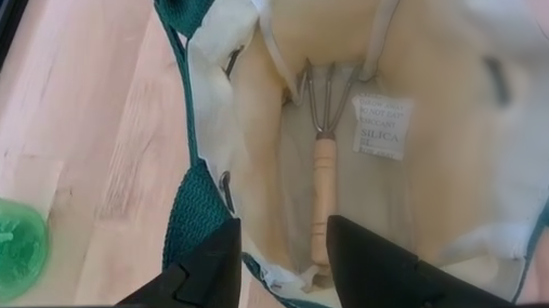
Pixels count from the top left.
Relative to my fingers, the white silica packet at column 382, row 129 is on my right.
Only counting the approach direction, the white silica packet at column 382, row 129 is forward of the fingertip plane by 15 cm.
